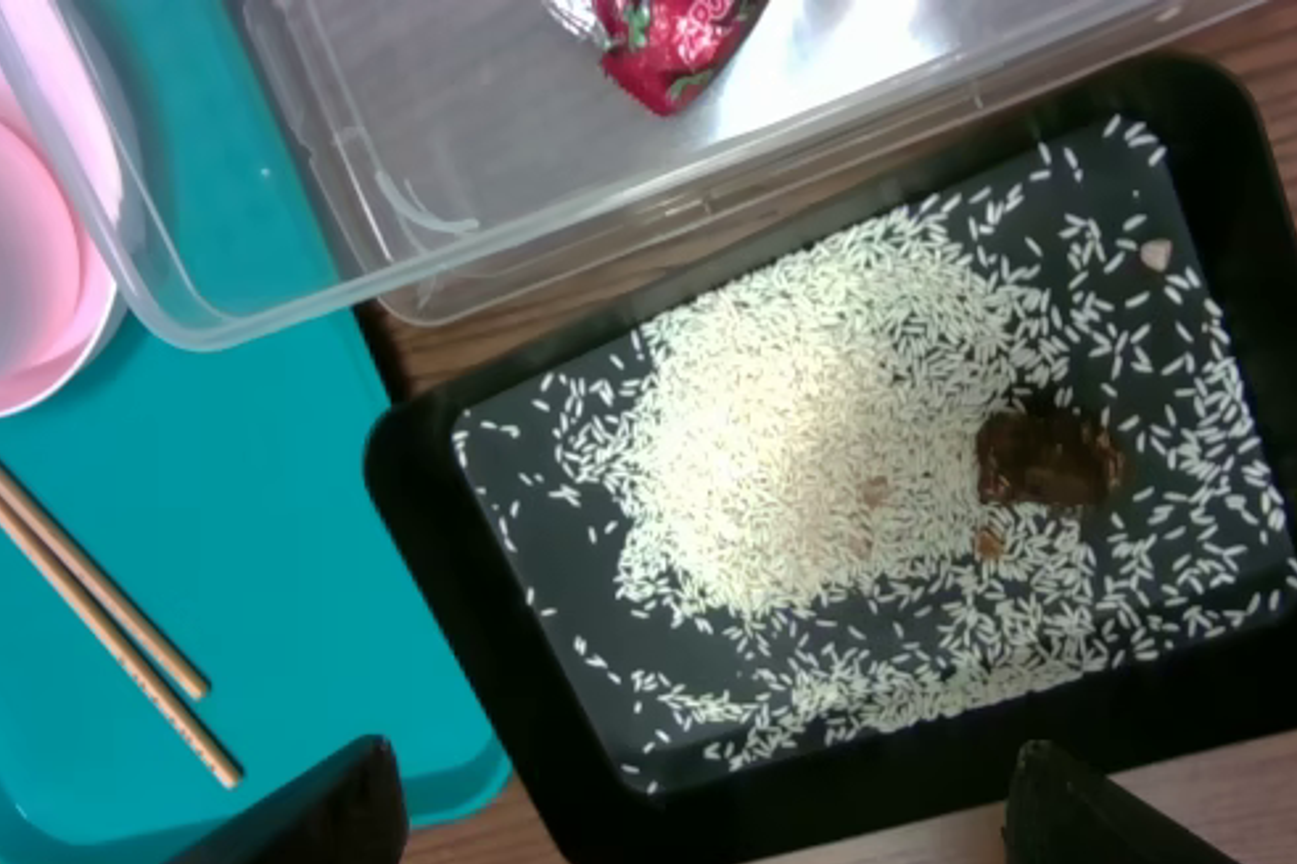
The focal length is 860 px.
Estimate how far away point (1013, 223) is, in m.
0.254
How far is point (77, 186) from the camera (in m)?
0.199
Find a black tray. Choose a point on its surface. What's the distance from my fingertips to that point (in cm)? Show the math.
Where the fingertips would meet: pixel (699, 787), depth: about 9.5 cm
Black tray: pixel (1274, 677), depth: about 26.1 cm
Ahead = object depth - fingertip depth = 26.1 - 9.5 = 16.6 cm
Right of the fingertips: about 17.6 cm
Down from the fingertips: about 2.8 cm
Distance = sqrt(ahead^2 + right^2 + down^2) = sqrt(16.6^2 + 17.6^2 + 2.8^2) = 24.4 cm
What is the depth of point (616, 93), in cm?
26.8
